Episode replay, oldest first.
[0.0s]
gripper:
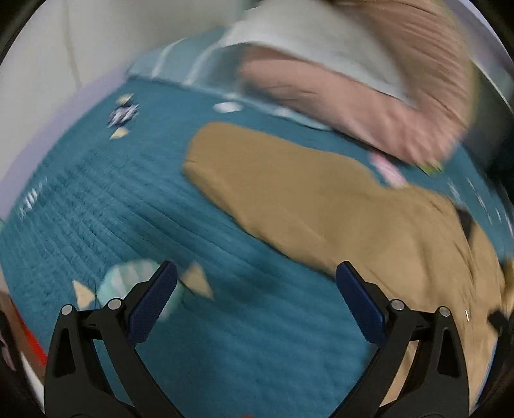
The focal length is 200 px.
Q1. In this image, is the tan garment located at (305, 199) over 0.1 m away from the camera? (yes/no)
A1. Yes.

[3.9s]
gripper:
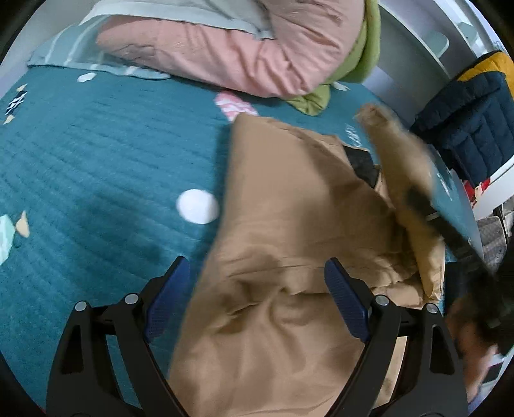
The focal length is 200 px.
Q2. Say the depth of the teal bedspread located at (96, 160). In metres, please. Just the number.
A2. 0.150

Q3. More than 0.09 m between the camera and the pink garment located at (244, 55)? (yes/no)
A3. Yes.

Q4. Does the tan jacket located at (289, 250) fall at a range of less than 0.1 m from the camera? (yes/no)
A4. No.

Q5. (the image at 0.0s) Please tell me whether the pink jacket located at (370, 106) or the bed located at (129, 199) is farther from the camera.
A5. pink jacket

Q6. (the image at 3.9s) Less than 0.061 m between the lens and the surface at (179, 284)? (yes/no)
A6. No.

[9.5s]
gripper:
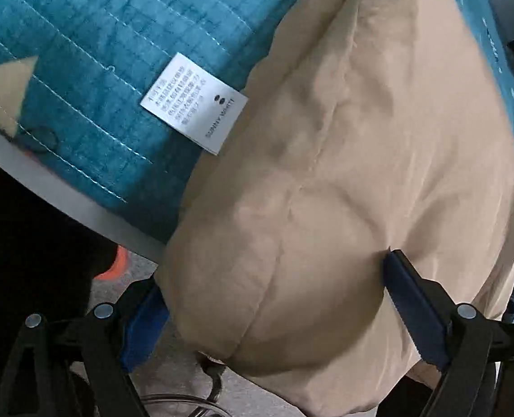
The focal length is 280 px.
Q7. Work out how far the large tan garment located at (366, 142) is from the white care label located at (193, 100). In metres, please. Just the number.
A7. 0.070

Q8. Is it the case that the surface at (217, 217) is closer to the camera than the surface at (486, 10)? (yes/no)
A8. Yes.

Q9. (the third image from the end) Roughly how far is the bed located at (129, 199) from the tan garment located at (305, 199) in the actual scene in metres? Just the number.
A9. 0.190

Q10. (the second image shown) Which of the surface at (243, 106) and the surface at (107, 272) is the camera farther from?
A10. surface at (243, 106)

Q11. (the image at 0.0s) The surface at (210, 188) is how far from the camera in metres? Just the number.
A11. 0.194

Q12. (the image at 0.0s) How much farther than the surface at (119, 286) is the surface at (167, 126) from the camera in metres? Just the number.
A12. 0.107

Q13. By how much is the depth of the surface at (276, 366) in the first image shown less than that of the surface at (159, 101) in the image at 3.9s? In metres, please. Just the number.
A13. 0.092

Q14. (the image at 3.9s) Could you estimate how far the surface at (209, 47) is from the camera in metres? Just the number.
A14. 0.200

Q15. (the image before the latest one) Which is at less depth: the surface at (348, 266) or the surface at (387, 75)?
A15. surface at (348, 266)

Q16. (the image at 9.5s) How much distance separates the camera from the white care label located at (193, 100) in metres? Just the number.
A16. 0.103

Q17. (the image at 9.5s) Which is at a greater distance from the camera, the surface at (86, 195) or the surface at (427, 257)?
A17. surface at (427, 257)

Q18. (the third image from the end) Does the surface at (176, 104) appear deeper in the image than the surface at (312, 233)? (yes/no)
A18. Yes.

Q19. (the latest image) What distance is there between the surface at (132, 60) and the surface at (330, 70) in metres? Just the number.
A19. 0.077

